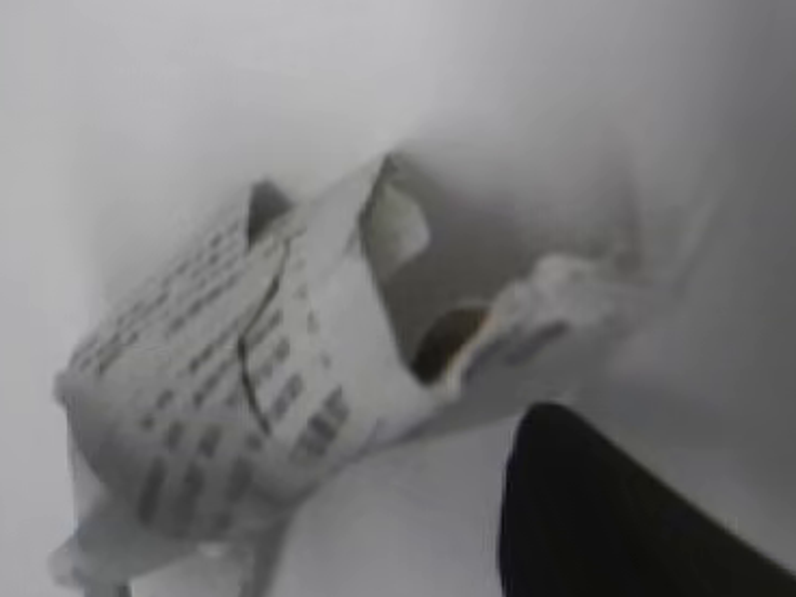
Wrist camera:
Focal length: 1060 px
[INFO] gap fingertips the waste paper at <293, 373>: 2.5 cm
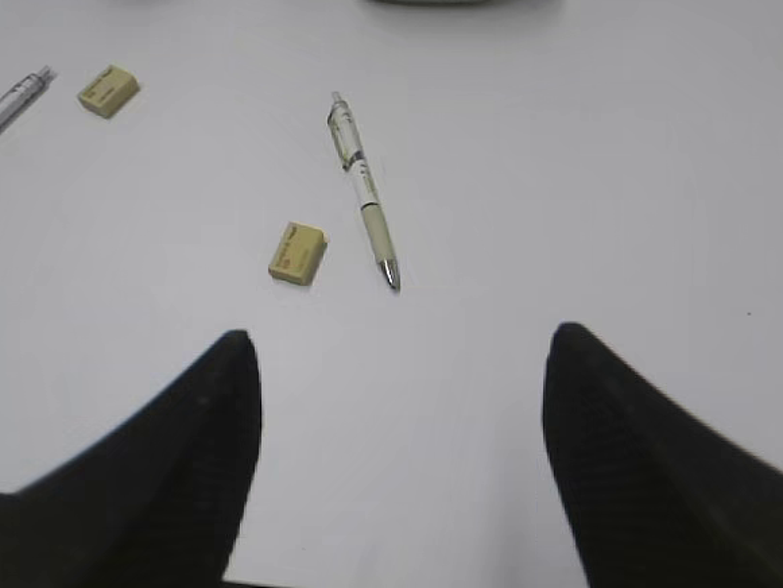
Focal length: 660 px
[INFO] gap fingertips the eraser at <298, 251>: 25.7 cm
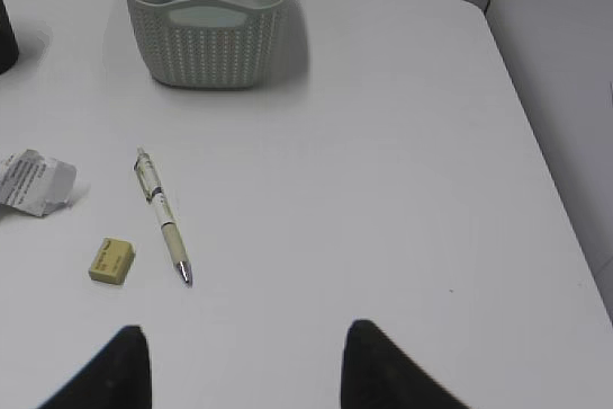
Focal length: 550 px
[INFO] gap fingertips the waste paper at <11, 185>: 35.6 cm
